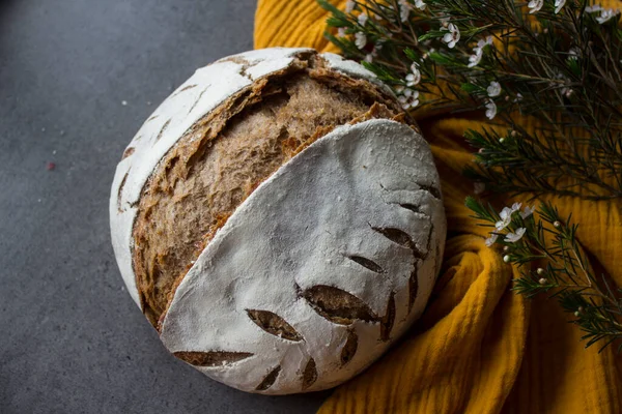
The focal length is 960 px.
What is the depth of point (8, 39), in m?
0.78
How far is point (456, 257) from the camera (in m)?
0.67
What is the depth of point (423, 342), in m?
0.64
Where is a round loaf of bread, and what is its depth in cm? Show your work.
Position in the image: (278, 222)
Opposite edges: (278, 48), (281, 392)
Apparent size = sqrt((281 - 278)^2 + (392 - 48)^2) = 344 px
Real size: about 21.5 cm
Distance = focal length * real size / apparent size = 960 * 21.5 / 344 = 60.0 cm
